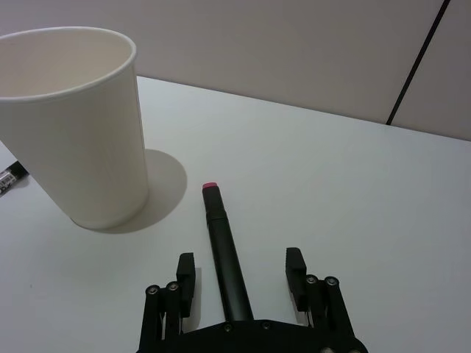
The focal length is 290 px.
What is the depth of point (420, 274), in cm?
21.0
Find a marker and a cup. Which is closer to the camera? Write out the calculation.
Marker: at (236, 304), depth: about 17.0 cm
Cup: at (71, 125), depth: about 14.1 cm
Comparison: 14.1 < 17.0
Answer: cup
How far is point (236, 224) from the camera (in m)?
0.232
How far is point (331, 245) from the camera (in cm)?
22.4
